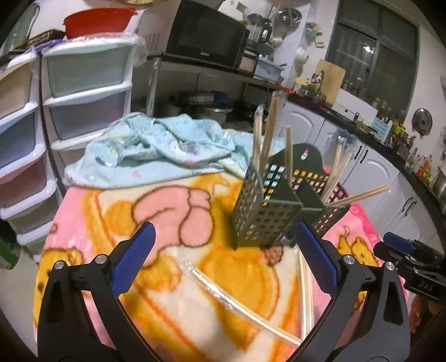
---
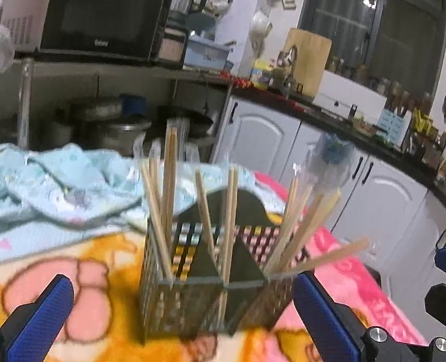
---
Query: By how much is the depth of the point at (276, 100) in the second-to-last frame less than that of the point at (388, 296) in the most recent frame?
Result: 930 mm
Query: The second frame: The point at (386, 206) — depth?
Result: 1308 mm
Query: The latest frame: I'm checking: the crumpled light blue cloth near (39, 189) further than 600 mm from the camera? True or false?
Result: False
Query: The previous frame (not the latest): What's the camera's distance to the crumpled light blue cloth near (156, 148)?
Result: 354 mm
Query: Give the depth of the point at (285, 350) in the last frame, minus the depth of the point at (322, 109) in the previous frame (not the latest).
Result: -864 mm
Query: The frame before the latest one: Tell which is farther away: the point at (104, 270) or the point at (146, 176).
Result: The point at (146, 176)
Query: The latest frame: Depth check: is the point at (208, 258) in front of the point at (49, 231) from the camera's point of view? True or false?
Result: True
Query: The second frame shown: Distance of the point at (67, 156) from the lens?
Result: 457 mm
